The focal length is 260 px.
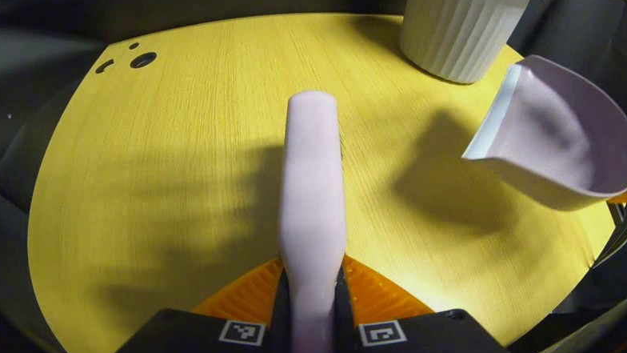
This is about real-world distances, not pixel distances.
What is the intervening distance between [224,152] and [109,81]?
0.247 meters

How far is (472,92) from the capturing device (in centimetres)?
30.1

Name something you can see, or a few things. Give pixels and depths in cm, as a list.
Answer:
- desk (162, 170): 20.9 cm

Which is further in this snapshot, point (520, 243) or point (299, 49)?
point (299, 49)

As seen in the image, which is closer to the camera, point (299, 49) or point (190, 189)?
point (190, 189)

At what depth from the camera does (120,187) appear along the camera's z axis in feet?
0.632

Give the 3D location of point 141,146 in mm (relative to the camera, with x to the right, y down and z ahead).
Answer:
(-176, -29, 217)

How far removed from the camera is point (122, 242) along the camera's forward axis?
0.169 metres

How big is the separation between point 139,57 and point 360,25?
1.235 feet

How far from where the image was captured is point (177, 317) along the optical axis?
0.231 ft

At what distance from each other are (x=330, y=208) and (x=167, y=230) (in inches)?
5.72

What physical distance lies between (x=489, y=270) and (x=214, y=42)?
469 mm

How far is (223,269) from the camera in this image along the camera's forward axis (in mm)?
174

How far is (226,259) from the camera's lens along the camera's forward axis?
7.00 inches

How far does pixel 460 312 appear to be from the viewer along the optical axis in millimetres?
71

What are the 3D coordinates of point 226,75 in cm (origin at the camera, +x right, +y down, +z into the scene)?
(-10.7, -13.6, 27.6)

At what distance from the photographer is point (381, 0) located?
35.7cm

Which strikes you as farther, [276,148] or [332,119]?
[276,148]
